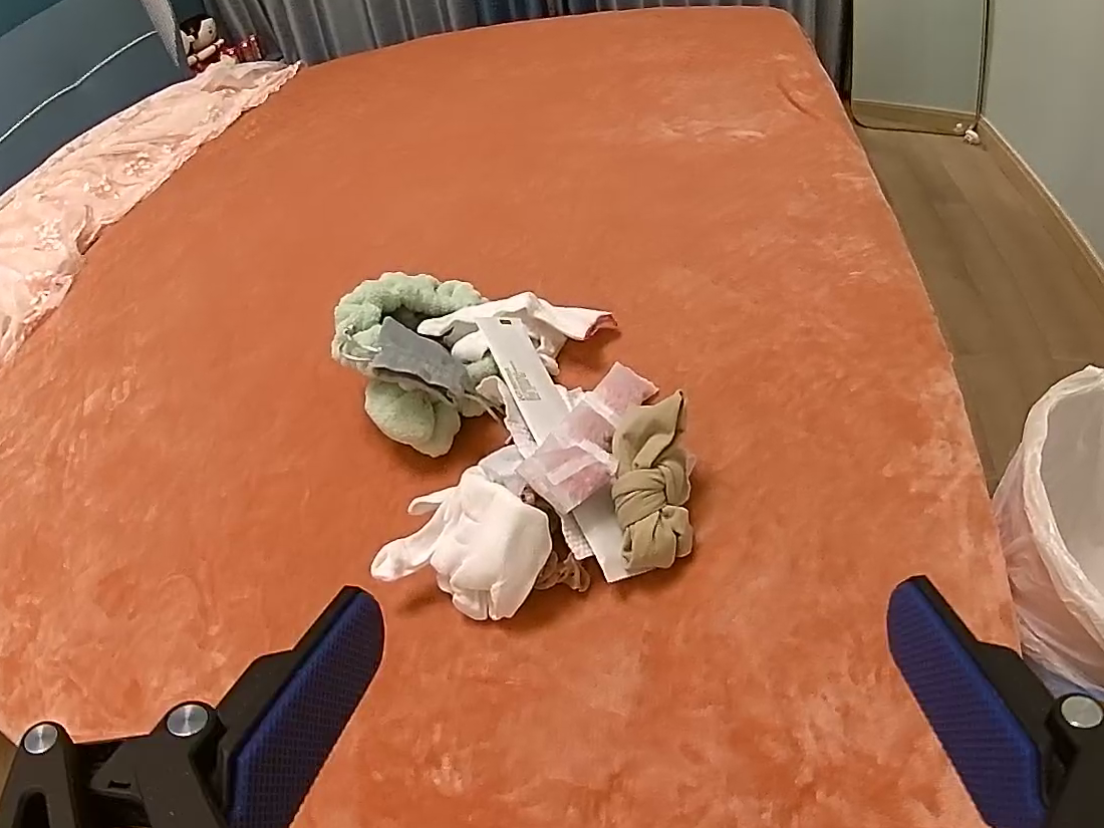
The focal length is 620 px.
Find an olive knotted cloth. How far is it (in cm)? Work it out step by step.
Position in the image: (651, 491)
Edges: (651, 403), (651, 570)
Size in pixels = 570 − 403 = 167 px
Physical size ≈ 10.3 cm
Depth = focal length × physical size ÷ size in pixels = 620 × 10.3 ÷ 167 = 38.2 cm
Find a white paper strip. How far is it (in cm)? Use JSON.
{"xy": [529, 380], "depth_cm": 43.5}
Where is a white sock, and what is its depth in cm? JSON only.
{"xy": [489, 551], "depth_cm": 34.2}
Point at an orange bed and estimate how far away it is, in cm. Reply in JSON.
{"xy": [629, 155], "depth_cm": 76.5}
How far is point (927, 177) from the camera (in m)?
1.62
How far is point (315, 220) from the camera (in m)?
0.77
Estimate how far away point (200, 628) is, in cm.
36.6
